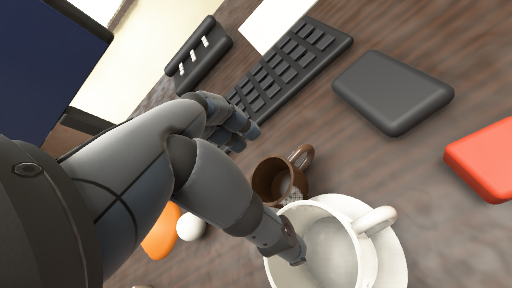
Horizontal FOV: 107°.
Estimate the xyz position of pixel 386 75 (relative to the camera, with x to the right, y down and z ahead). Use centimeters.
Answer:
(16.5, -8.7, 24.4)

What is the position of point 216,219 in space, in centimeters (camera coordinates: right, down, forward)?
(-1.6, 3.1, 7.9)

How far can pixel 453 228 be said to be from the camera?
17.9 cm

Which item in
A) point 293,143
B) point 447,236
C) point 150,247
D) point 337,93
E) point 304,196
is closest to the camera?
point 447,236

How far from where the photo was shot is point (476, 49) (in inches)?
8.72

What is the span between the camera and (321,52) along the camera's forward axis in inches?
13.45

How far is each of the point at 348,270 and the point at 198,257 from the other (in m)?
0.260

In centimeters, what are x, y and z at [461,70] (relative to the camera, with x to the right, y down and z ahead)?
(23.7, -8.5, 22.2)

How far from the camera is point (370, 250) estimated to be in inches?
6.96

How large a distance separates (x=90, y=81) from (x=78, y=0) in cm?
63.0

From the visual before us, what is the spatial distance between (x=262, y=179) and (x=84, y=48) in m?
0.550

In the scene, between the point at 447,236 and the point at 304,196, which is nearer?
the point at 447,236

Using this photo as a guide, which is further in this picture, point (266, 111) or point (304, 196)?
point (266, 111)

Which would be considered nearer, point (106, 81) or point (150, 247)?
point (150, 247)

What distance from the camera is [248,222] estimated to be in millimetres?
84

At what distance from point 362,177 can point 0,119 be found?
0.869 m

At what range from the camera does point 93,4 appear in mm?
1399

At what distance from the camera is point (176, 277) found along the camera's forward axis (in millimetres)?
366

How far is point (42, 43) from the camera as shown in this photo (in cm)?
44.3

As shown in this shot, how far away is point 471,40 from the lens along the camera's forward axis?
0.748ft

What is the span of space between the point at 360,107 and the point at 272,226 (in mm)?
223

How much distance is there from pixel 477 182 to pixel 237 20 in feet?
2.373

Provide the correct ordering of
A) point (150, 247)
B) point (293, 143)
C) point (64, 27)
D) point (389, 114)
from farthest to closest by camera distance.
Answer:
1. point (64, 27)
2. point (150, 247)
3. point (293, 143)
4. point (389, 114)
